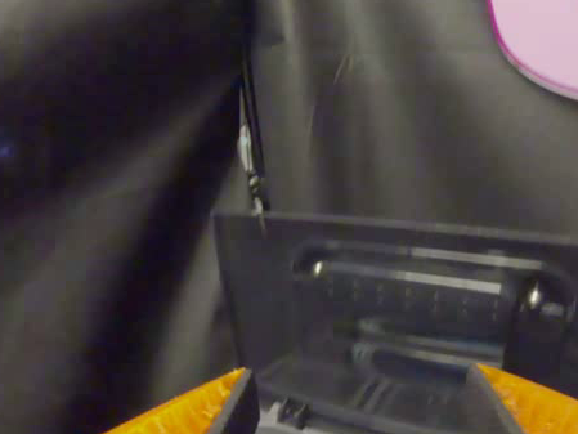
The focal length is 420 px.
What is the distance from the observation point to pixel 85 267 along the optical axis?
1.211 ft

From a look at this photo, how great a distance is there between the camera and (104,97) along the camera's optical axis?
35.3cm

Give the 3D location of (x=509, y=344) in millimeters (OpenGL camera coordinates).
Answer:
(124, -87, -211)

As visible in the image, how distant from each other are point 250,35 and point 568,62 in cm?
33.5

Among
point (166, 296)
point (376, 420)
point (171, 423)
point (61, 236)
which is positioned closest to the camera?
point (171, 423)

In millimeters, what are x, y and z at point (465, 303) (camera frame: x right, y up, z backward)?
(93, -54, -208)

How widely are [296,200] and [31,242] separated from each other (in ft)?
0.939

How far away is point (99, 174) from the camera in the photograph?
0.370 metres

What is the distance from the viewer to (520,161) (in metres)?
0.357

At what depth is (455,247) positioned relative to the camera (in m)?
0.209

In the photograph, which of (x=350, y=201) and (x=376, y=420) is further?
(x=350, y=201)

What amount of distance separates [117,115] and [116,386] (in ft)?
1.027

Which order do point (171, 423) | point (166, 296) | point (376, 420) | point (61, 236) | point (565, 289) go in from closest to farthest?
1. point (171, 423)
2. point (565, 289)
3. point (376, 420)
4. point (61, 236)
5. point (166, 296)

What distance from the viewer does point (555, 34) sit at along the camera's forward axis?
0.292m

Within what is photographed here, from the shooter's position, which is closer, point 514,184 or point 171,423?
point 171,423

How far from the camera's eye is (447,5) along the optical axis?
1.138ft

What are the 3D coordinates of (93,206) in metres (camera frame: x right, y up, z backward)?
(-0.187, 0.010, -0.370)

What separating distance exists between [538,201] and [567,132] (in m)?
0.084

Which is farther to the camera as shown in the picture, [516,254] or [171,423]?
[516,254]

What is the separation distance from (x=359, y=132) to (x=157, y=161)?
0.214 metres

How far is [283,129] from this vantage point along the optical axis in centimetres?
45.2

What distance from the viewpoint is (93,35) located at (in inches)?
12.65

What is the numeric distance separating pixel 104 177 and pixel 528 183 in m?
0.406
